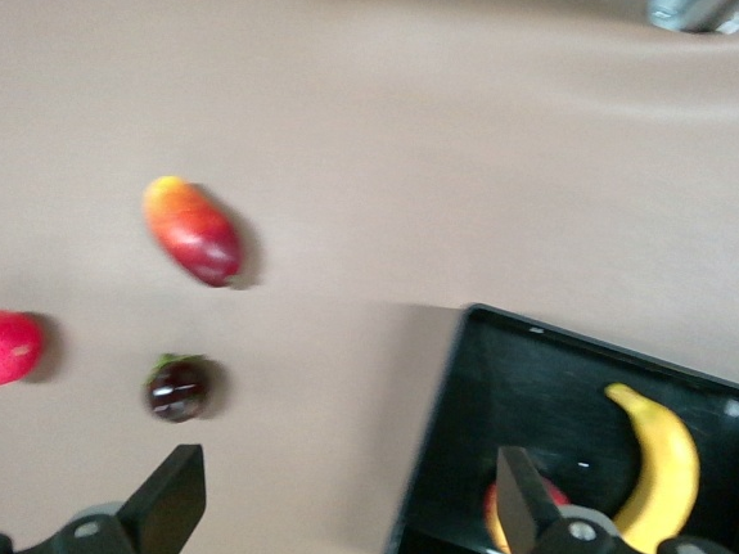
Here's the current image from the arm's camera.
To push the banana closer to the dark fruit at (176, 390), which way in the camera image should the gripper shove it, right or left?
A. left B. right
A.
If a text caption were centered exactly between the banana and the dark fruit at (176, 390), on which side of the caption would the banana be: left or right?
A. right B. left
A.
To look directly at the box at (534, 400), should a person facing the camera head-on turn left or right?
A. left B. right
A.
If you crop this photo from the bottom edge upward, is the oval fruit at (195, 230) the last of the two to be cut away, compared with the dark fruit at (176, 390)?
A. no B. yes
B.
